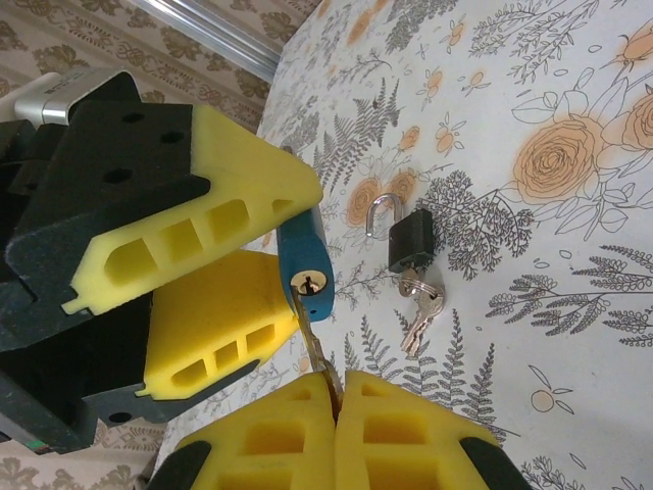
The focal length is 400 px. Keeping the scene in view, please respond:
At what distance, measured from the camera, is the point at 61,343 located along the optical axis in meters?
0.107

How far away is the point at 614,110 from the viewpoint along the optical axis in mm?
163

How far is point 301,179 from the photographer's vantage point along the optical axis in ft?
0.351

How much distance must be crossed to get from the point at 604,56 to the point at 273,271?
17.3 cm

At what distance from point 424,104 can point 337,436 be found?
10.15 inches

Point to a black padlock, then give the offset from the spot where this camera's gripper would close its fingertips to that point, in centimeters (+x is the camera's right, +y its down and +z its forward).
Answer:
(412, 237), offset (4.6, -4.0, 13.1)

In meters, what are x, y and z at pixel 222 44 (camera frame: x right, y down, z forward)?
(-0.192, -0.360, 0.711)

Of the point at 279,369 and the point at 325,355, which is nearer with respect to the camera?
the point at 325,355

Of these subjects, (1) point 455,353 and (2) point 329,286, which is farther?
(1) point 455,353

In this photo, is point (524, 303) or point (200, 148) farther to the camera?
point (524, 303)

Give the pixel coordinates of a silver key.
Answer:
[312,342]

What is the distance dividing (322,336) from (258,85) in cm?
61.6

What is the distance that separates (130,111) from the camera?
105 millimetres

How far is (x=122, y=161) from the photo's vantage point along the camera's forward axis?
87 millimetres

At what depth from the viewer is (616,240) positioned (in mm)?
146

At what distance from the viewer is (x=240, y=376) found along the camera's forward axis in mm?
134

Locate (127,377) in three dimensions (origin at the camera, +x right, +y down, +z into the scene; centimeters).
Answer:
(-5.6, 3.7, 10.9)

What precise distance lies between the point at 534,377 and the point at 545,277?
0.041 metres

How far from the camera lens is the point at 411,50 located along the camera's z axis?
0.320 m
